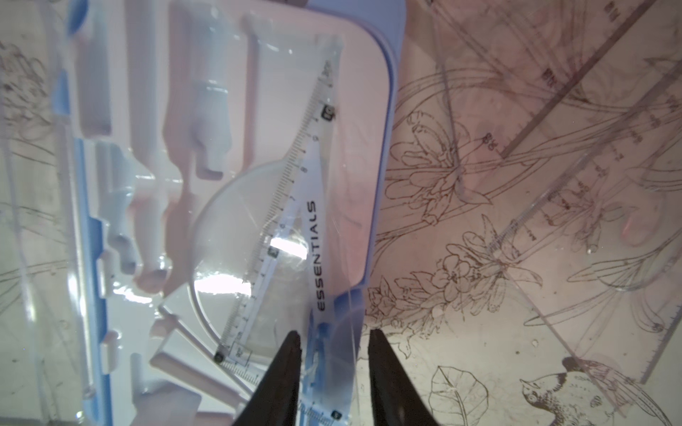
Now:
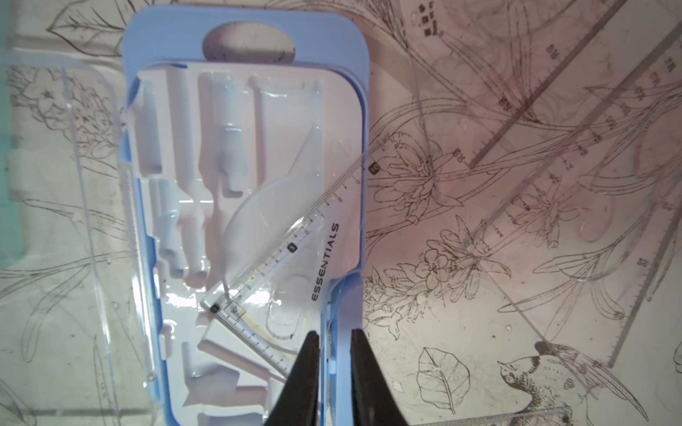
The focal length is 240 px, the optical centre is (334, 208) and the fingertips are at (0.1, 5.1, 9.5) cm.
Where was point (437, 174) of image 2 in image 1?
[463, 164]
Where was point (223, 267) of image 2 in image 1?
[190, 266]
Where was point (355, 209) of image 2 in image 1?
[363, 208]
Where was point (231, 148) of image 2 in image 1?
[212, 114]
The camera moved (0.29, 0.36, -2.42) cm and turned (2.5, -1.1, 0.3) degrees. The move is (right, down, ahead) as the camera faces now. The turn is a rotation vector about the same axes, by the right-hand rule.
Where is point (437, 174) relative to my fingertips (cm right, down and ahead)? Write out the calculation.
Match in image 1: (463, 164)
Lens distortion: small
Without the rotation = (463, 164) rotated by (-2.5, 1.1, -0.3) degrees = (468, 174)
Parallax in x = 468 − 437 = 31 px
Pixels from centre = 468 − 334 = 134 px
Depth = (focal length × move right − pixels from centre × move ahead) ÷ parallax = (240 × 0.29 − 134 × (-2.42)) ÷ 31 = (69.6 − (-324.28)) ÷ 31 = 393.88 ÷ 31 = 12.7 cm
Right of the camera = (x − centre x) × depth ÷ focal length = (437 − 334) × 12.7 ÷ 240 = 5.5 cm
Down from the camera = (y − centre y) × depth ÷ focal length = (174 − 208) × 12.7 ÷ 240 = -1.8 cm
Offset = (right, down, depth) − fingertips = (5.5, -1.8, 12.7) − (0.1, 5.1, 9.5) = (5.4, -6.9, 3.2) cm
Between the fingers? no
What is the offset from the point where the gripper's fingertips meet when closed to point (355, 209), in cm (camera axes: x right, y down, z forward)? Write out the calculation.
Match in image 1: (363, 208)
Lens distortion: small
Without the rotation = (363, 208) rotated by (-2.5, 1.1, -0.3) degrees = (368, 218)
Parallax in x = 368 − 355 = 13 px
Pixels from centre = 368 − 334 = 34 px
Depth = (focal length × move right − pixels from centre × move ahead) ÷ parallax = (240 × 0.29 − 34 × (-2.42)) ÷ 13 = (69.6 − (-82.28)) ÷ 13 = 151.88 ÷ 13 = 11.7 cm
Right of the camera = (x − centre x) × depth ÷ focal length = (355 − 334) × 11.7 ÷ 240 = 1.0 cm
Down from the camera = (y − centre y) × depth ÷ focal length = (209 − 208) × 11.7 ÷ 240 = 0.0 cm
Offset = (right, down, depth) − fingertips = (1.0, 0.0, 11.7) − (0.1, 5.1, 9.5) = (0.9, -5.1, 2.2) cm
Between the fingers? no
